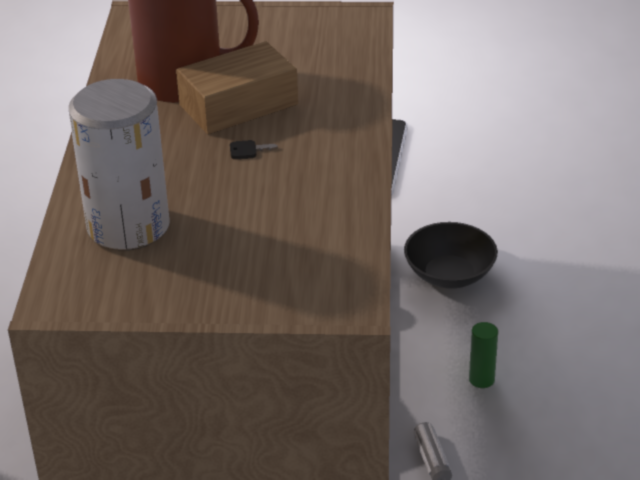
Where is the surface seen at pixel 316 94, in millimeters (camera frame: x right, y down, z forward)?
(-3, -132, 1315)

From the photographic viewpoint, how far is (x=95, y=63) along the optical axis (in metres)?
1.366

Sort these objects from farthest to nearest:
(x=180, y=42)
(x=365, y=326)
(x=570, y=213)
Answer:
(x=570, y=213), (x=180, y=42), (x=365, y=326)

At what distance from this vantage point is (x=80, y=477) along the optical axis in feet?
3.834

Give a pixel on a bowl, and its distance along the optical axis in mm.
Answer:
(450,254), 1614 mm

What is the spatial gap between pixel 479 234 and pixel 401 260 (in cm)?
9.1

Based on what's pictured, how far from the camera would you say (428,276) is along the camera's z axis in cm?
154.2

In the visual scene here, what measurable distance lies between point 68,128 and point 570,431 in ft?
2.551

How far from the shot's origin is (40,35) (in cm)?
201.9

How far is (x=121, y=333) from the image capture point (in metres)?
1.069

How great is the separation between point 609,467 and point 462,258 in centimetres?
33.0

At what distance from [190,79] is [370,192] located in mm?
197

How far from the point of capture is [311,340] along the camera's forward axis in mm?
1065

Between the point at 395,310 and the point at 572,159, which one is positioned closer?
the point at 395,310

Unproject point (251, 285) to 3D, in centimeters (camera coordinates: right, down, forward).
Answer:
(-5.2, 3.5, 110.7)

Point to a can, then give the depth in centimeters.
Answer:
(120, 163), 108.7 centimeters

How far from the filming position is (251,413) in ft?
3.658

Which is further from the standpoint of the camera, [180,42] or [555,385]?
[555,385]

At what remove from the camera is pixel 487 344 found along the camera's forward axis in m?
1.416
